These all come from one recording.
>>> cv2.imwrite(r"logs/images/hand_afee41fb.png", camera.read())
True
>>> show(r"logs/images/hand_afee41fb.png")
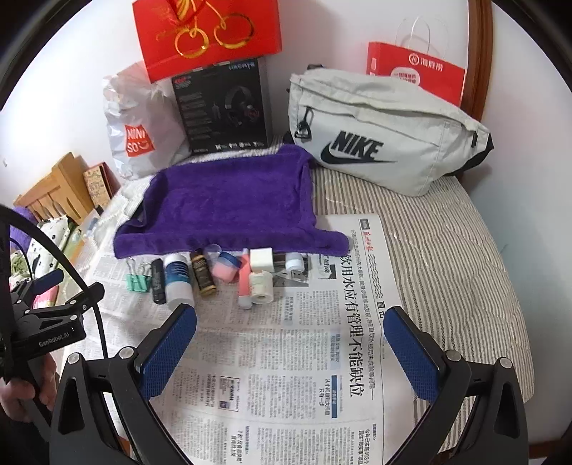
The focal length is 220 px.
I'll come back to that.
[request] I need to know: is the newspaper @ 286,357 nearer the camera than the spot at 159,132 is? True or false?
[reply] true
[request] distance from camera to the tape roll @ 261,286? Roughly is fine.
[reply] The range from the camera to the tape roll @ 261,286 is 25cm.
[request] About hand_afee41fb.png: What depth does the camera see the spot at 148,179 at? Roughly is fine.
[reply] The depth of the spot at 148,179 is 48cm.
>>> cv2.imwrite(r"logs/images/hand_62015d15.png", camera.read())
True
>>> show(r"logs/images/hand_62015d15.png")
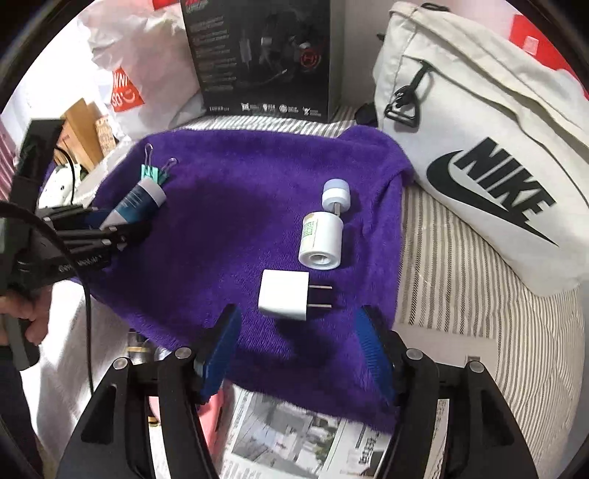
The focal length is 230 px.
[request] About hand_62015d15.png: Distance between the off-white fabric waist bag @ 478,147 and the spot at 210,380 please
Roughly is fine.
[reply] The distance of the off-white fabric waist bag @ 478,147 from the spot at 210,380 is about 22cm.
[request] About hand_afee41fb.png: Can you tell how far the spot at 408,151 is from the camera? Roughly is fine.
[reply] The camera sees the spot at 408,151 at a depth of 31cm.
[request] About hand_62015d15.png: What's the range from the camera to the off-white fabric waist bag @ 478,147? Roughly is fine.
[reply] The photo places the off-white fabric waist bag @ 478,147 at a depth of 12cm.
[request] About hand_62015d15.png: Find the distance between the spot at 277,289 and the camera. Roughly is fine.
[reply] The spot at 277,289 is at a depth of 13cm.
